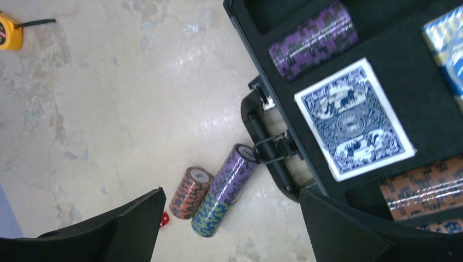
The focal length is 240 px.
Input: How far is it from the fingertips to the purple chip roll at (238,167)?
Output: 13.2 cm
